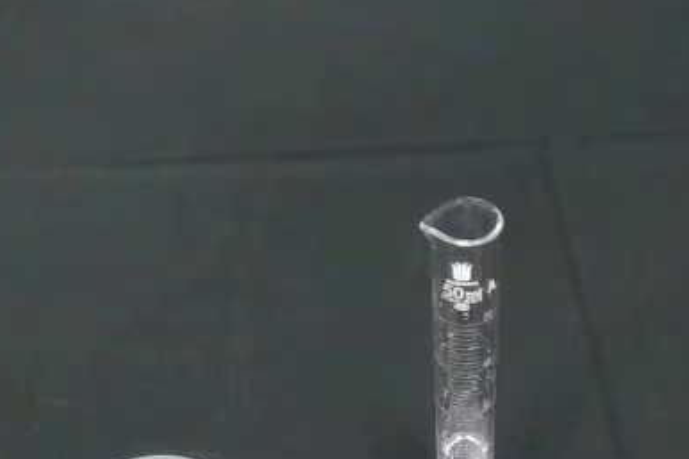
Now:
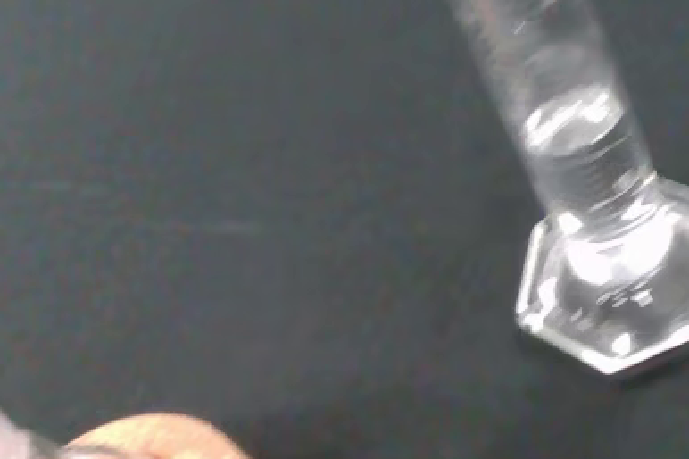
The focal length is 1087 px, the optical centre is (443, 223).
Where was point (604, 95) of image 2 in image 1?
[487, 446]
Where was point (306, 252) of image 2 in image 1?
out of view
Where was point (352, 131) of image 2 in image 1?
[287, 395]
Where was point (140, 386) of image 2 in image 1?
out of view
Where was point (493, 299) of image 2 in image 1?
out of view
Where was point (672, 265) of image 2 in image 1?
out of view
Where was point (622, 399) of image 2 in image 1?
out of view
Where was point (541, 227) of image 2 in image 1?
out of view
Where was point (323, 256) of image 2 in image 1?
out of view
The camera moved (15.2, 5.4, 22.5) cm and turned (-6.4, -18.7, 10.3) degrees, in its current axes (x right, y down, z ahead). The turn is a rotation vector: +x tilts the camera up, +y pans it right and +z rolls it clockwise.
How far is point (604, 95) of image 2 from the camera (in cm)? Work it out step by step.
In image 1: (487, 446)
Lens distortion: small
Corrected for the turn = (487, 446) rotated by (6.4, 18.7, -10.3) degrees = (887, 288)
Disparity in x = 887 − 604 = 283 px
Pixels from centre = 887 − 443 = 444 px
Depth = (focal length × move right − pixels from centre × move ahead) ÷ disparity = (1087 × 15.2 − 444 × 22.5) ÷ 283 = (16522.4 − 9990) ÷ 283 = 6532.4 ÷ 283 = 23.1 cm
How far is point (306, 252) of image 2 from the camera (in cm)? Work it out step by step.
In image 1: out of view, so can't triangulate
Estimated depth ≈ 33.4 cm
